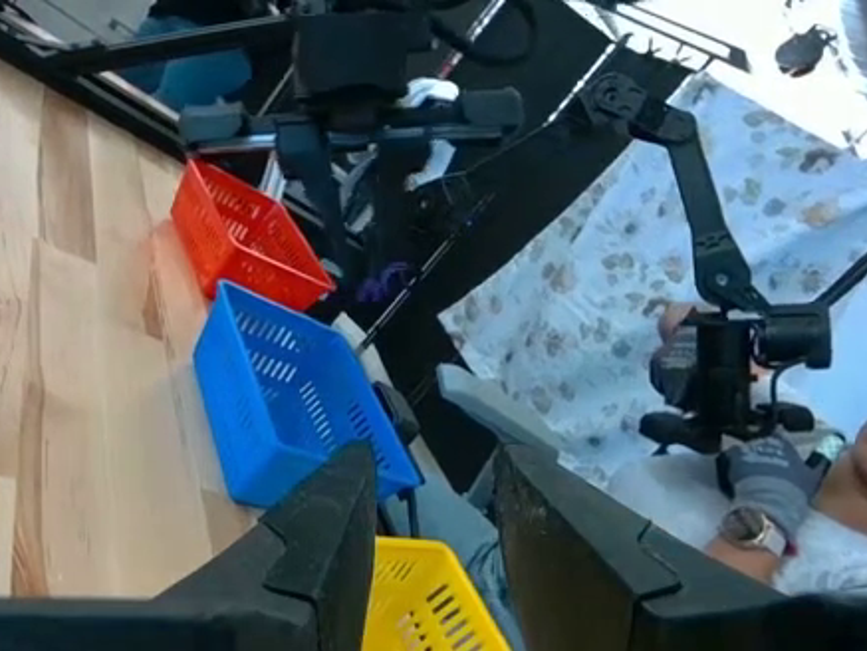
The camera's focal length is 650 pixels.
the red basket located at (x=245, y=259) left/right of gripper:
left
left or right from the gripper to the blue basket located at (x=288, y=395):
left
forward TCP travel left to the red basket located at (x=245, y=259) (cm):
41
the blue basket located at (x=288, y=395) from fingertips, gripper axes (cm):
8 left, then 13 down, then 35 forward
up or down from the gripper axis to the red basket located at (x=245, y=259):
down
